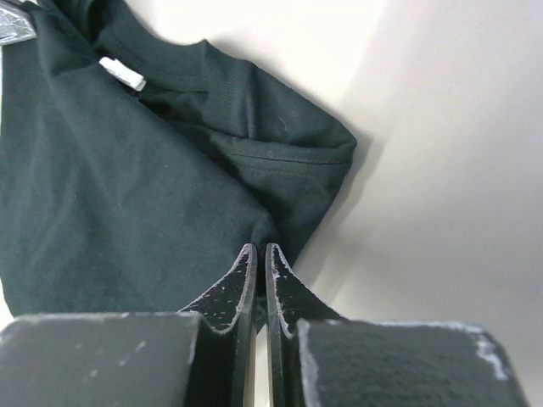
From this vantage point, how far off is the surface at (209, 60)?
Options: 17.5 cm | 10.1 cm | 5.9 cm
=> 17.5 cm
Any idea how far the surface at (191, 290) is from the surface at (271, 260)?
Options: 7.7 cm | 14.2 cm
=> 7.7 cm
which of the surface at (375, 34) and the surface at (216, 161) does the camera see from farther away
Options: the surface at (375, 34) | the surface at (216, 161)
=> the surface at (216, 161)
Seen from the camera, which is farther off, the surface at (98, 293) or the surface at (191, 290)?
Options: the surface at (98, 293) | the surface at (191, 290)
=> the surface at (98, 293)
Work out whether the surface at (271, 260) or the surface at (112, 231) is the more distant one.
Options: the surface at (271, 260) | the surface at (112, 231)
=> the surface at (112, 231)
